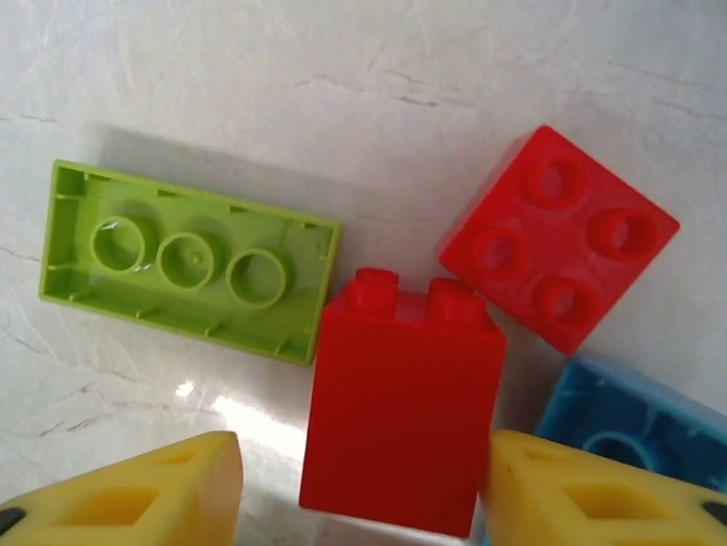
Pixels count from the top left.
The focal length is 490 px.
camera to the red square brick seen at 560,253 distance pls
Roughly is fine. 4 inches
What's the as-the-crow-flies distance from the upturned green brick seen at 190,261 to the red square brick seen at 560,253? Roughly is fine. 3 inches
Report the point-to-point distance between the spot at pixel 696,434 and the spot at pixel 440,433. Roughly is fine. 2 inches
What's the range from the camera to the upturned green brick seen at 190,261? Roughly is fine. 4 inches
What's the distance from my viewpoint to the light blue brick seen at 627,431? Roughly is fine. 4 inches
